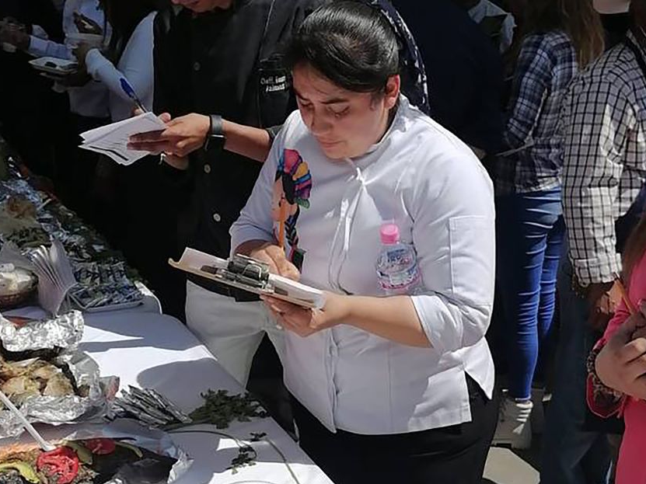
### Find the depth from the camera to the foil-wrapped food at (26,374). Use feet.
7.9

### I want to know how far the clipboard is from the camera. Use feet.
7.0

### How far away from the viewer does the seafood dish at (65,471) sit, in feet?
7.0

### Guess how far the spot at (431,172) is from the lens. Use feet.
7.4

